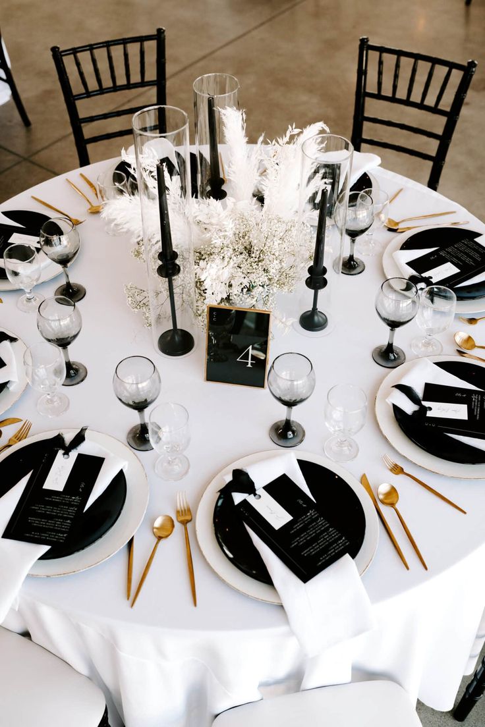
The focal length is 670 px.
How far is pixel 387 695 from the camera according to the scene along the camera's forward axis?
139cm

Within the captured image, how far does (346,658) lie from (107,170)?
62.1 inches

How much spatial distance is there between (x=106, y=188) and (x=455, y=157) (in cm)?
272

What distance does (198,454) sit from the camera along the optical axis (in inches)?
57.9

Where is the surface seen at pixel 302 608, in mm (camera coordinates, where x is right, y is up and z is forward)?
(107, -434, 1189)

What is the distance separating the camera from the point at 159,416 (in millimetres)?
1433

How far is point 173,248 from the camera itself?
1.57 meters

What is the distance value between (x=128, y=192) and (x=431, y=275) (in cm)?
90

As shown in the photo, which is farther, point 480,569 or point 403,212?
point 403,212

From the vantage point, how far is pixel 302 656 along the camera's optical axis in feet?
4.26

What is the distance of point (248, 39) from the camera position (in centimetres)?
507

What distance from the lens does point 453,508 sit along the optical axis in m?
1.36

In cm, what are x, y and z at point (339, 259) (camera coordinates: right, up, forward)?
(25, 27, 174)

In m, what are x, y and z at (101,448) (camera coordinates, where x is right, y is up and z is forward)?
(-0.30, -0.18, 1.43)

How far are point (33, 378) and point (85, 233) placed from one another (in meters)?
0.67

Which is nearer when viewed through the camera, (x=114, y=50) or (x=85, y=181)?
(x=85, y=181)

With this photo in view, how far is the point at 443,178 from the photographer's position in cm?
383

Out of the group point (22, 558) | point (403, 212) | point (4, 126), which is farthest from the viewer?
point (4, 126)

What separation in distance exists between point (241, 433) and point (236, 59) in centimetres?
408

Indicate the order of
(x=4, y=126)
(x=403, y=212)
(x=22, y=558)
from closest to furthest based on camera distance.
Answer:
1. (x=22, y=558)
2. (x=403, y=212)
3. (x=4, y=126)

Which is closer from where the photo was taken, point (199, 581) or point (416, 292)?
point (199, 581)

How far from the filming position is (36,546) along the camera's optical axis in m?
1.26

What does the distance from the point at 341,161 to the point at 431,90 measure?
333 cm
